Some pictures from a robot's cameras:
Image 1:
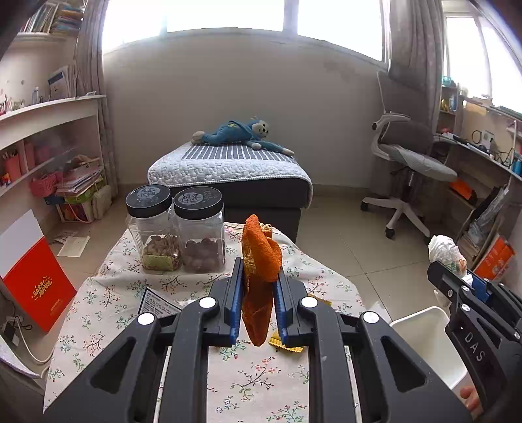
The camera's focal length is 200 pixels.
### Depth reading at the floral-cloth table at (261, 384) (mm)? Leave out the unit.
214

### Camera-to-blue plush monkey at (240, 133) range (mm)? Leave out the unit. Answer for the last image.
866

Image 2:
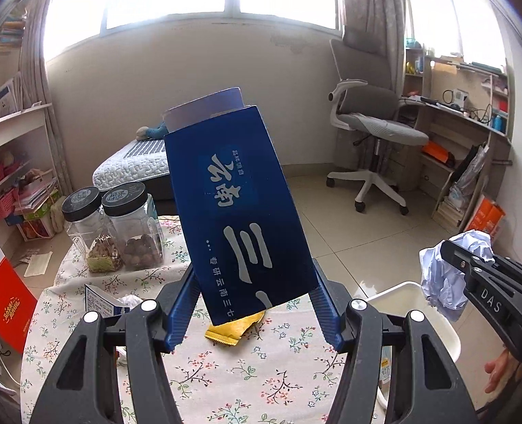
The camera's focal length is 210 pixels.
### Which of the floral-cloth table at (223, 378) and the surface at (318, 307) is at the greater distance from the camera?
floral-cloth table at (223, 378)

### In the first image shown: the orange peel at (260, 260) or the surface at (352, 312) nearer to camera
orange peel at (260, 260)

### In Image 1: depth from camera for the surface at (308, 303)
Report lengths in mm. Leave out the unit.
74

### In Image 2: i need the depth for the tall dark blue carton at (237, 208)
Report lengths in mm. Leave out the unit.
95

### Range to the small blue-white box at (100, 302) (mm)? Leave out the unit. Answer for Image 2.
244

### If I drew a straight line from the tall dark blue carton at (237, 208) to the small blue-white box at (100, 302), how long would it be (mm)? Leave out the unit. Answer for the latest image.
322

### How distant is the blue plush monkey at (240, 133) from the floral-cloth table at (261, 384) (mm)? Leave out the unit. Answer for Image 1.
901

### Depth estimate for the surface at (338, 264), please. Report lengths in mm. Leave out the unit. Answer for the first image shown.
813

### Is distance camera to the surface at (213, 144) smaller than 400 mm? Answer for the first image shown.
nope

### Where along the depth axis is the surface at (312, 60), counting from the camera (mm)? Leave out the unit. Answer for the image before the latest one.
917

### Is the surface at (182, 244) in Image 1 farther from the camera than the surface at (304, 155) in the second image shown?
nope

